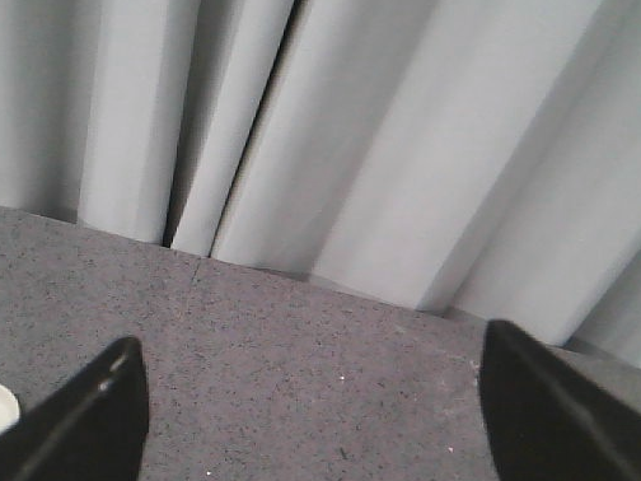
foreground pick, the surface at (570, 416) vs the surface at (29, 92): the surface at (570, 416)
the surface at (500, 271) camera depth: 73 centimetres
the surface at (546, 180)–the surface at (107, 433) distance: 62 centimetres
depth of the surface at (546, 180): 65 centimetres
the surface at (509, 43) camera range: 53 centimetres
